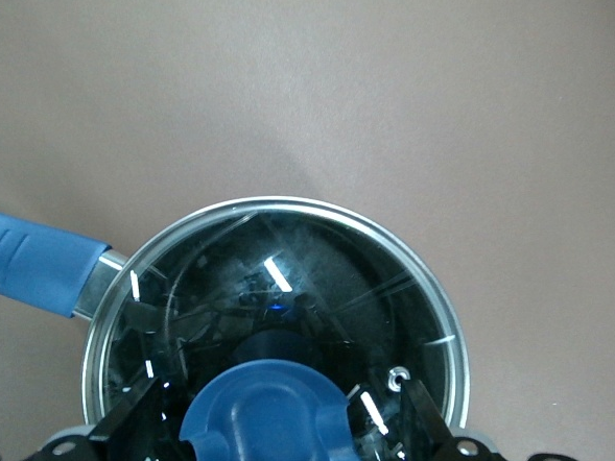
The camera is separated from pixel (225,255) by 19.7 centimeters.
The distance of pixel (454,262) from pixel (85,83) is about 26.1 centimeters.
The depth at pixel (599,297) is 26.7 centimeters.
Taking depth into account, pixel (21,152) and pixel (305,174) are 17.9 centimeters apart.
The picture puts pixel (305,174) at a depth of 25.9 centimeters.
